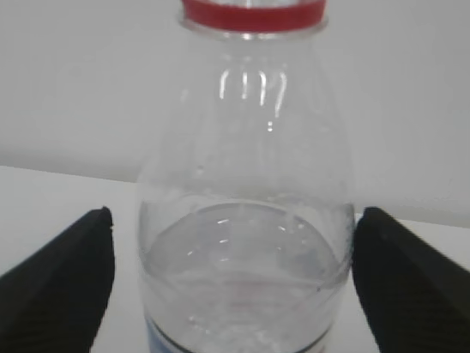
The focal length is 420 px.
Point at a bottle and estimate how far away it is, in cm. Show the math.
Location: (247, 143)
Edge pixels: (152, 151), (349, 151)
Size in pixels = 349 − 152 = 197 px
True size ≈ 18.0 cm
Distance from the camera = focal length × true size / size in pixels = 420 × 18.0 / 197 = 38.4 cm
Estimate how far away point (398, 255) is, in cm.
9.0
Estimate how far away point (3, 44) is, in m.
0.368
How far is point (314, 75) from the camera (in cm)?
33.0
